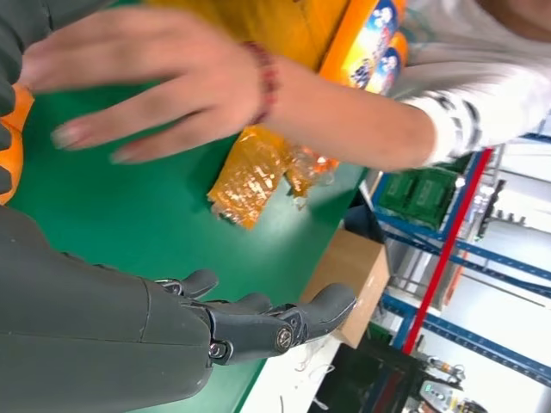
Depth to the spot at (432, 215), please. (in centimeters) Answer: 275.2 cm
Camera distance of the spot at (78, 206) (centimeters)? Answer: 32.4 cm
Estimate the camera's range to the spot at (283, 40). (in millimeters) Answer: 476 mm
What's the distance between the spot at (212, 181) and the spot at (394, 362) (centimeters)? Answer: 194.4 cm
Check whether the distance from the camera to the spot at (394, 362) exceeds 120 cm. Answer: Yep
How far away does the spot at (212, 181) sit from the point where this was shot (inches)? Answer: 18.2 in
